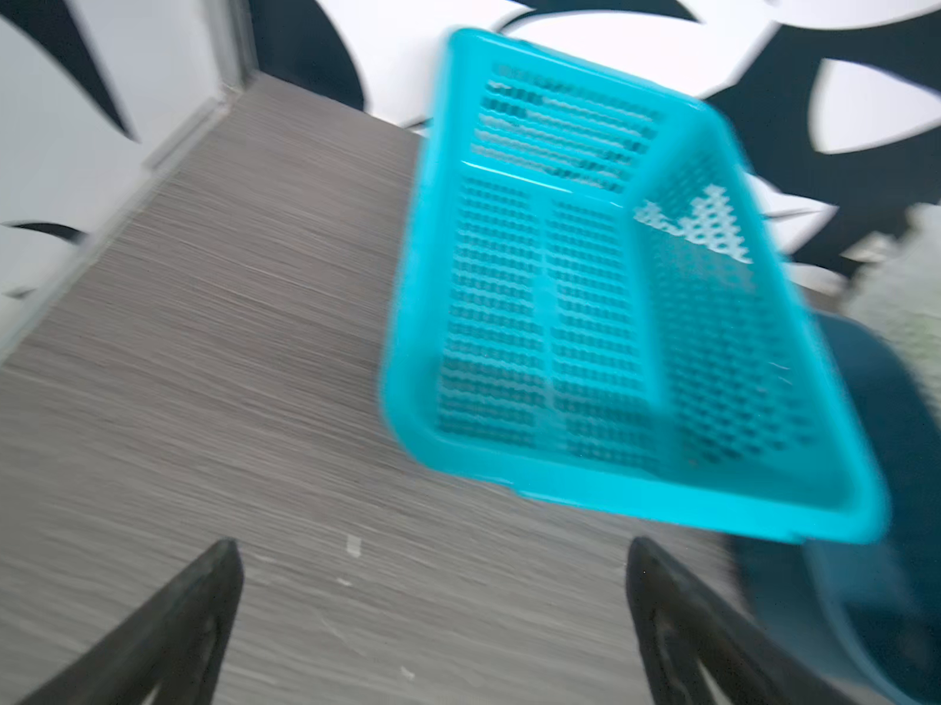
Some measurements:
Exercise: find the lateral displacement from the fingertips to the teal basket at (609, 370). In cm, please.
15.3 to the right
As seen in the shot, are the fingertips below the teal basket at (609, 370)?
yes
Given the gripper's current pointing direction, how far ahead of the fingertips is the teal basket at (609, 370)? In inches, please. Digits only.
8.6
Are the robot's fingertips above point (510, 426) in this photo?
no
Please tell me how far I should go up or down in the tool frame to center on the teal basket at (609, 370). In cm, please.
8.2 down
